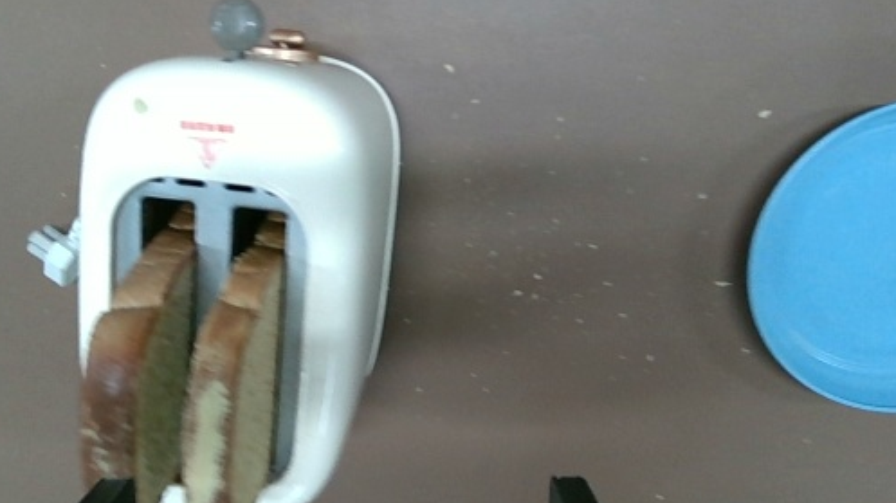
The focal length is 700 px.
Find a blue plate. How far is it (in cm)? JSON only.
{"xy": [855, 260], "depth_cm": 43.8}
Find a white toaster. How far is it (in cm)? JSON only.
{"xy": [282, 128], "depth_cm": 29.2}
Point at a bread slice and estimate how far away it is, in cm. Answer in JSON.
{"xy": [229, 413], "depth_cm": 25.0}
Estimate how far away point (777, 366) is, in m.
0.464
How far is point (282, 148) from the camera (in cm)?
29.3
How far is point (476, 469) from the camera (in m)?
0.502
